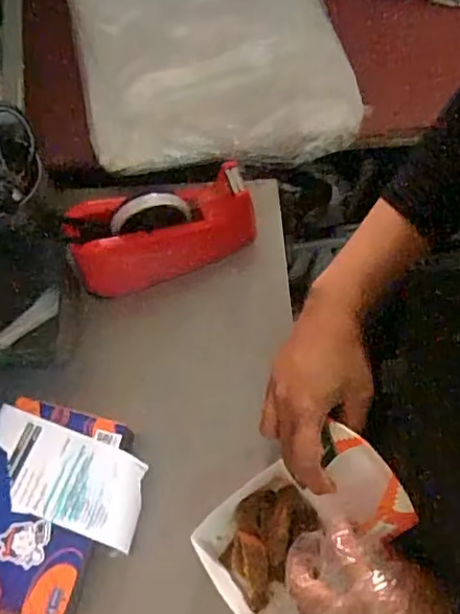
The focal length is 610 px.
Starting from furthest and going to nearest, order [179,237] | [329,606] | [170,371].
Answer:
[170,371]
[179,237]
[329,606]

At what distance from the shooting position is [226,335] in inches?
28.81

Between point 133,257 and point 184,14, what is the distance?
0.343 metres

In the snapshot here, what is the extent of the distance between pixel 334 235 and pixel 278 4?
340 millimetres

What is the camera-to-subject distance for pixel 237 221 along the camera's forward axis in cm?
64.9

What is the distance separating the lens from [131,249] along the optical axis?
62.6 cm

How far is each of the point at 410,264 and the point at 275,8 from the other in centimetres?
47.4

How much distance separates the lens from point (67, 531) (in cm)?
55.4

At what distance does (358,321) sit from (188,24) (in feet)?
1.597

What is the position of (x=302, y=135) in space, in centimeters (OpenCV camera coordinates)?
(8.5, -19.9, 69.6)

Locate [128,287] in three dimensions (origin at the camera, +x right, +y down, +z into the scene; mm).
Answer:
(-113, -23, 677)

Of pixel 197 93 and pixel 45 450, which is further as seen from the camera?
pixel 197 93

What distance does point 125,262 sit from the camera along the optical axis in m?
0.638

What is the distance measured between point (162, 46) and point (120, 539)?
56.6 centimetres

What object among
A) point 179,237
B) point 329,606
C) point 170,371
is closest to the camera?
point 329,606

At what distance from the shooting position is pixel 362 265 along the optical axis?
18.78 inches

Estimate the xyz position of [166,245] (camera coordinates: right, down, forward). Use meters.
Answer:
(-0.066, -0.066, 0.642)

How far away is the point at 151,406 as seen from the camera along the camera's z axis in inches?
27.60

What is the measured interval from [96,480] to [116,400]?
0.437 feet

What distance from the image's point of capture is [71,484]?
56.4 centimetres

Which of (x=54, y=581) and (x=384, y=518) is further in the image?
(x=54, y=581)

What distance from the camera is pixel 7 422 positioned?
1.907ft

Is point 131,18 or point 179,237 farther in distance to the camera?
point 131,18
